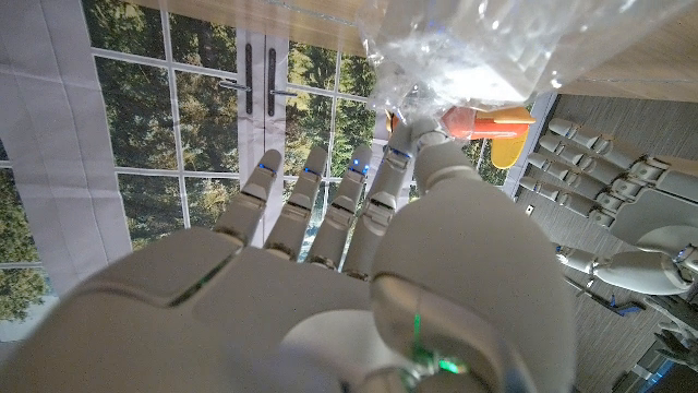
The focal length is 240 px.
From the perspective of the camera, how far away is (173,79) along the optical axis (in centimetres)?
47.8

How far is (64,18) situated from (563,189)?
0.814 m

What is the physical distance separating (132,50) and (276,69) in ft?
0.828

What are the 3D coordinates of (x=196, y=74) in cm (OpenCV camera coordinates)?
(-31.5, -24.1, 48.6)

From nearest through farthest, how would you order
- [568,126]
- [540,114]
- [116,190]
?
[568,126] < [116,190] < [540,114]

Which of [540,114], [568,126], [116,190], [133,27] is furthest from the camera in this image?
[540,114]

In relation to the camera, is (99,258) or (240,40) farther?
(99,258)

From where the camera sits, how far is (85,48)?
425 millimetres

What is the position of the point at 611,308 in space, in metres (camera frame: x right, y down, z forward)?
(1.525, 0.565, 1.433)

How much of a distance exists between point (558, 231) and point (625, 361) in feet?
2.424

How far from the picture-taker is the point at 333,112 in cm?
60.2

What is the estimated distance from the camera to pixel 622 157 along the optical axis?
0.264 meters

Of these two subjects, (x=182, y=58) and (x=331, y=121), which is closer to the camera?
(x=182, y=58)

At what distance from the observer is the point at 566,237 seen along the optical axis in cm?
162.8

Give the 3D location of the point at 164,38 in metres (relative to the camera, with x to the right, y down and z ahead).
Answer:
(-0.354, -0.287, 0.452)

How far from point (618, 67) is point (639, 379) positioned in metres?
1.973

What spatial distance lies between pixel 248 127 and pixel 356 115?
0.261 m

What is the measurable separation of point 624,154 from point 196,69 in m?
0.675

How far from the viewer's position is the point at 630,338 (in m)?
1.388

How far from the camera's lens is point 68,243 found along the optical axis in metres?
0.524

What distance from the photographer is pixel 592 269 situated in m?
0.288

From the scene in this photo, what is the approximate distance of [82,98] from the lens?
44.7cm

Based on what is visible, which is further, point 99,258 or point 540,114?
point 540,114
